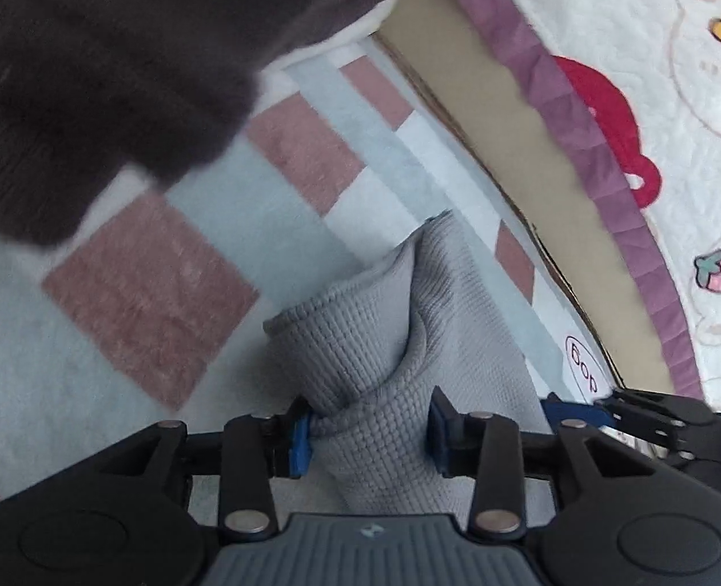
<question>How much is the distance from the point at (7, 389) to the point at (259, 358)?
(a) 9.9 cm (b) 4.8 cm (c) 2.3 cm (d) 1.1 cm</question>
<answer>(a)</answer>
<question>Along the viewing direction, how far away is the point at (325, 202)?
(a) 22.8 cm (b) 10.8 cm</question>
<answer>(a)</answer>
<question>How far from the camera would you say the point at (259, 358) is?
(a) 16.7 cm (b) 29.6 cm (c) 52.5 cm</question>
<answer>(a)</answer>
<question>Is the point at (339, 100) more distant from the camera than 60 cm?
(a) Yes (b) No</question>
<answer>(b)</answer>
<question>i need the depth for the point at (365, 249)
(a) 23.8 cm (b) 13.3 cm (c) 7.4 cm</question>
<answer>(a)</answer>
